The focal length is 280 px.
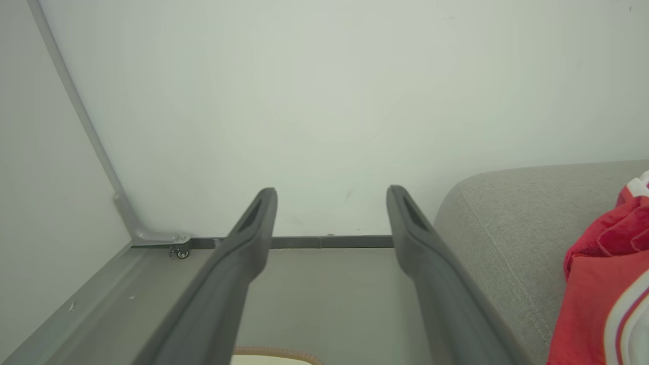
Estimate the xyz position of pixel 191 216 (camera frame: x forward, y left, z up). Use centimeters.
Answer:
(93.1, 45.5, -11.7)

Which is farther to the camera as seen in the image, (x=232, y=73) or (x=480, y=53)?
(x=232, y=73)

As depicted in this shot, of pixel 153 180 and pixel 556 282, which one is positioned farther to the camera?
pixel 153 180

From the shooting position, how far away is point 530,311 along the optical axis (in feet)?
0.933

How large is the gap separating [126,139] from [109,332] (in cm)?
55.2

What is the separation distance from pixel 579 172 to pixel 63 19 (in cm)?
120.2

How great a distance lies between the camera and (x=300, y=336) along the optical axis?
0.642 meters

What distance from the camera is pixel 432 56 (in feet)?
2.008

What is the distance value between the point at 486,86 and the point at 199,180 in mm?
815

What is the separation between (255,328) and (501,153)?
744mm

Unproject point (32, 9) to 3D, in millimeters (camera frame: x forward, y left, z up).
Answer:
(651, 758, 450)

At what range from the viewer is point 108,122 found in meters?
0.805

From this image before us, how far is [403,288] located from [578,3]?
2.346ft

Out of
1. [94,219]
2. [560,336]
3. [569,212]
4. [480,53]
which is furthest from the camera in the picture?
[94,219]

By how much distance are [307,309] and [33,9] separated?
3.465 feet

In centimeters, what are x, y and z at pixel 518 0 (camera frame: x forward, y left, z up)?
(53.9, -37.9, 35.6)

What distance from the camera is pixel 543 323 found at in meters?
0.268

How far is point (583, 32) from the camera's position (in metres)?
0.544

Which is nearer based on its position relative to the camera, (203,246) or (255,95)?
(255,95)

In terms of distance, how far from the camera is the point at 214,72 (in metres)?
0.696

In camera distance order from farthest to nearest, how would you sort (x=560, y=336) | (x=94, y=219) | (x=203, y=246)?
1. (x=203, y=246)
2. (x=94, y=219)
3. (x=560, y=336)

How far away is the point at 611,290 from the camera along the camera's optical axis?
212 millimetres

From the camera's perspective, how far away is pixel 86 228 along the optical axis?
30.67 inches
